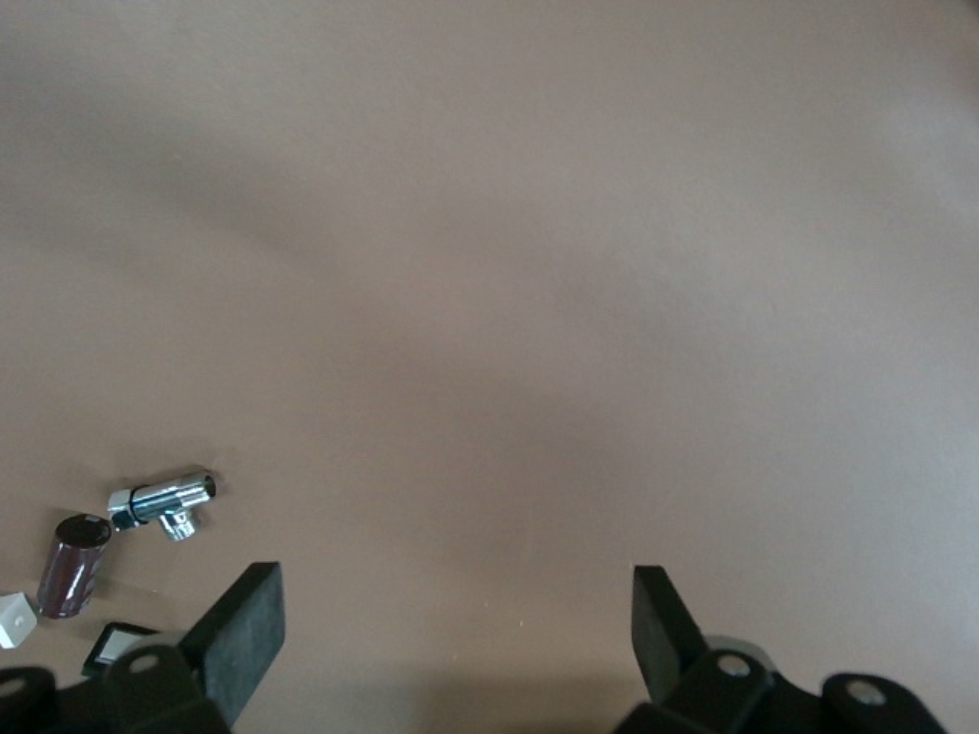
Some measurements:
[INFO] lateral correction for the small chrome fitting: Left
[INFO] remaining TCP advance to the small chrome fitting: 19.0 centimetres
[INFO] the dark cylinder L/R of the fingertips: Left
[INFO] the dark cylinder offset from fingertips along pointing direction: 18.8 centimetres
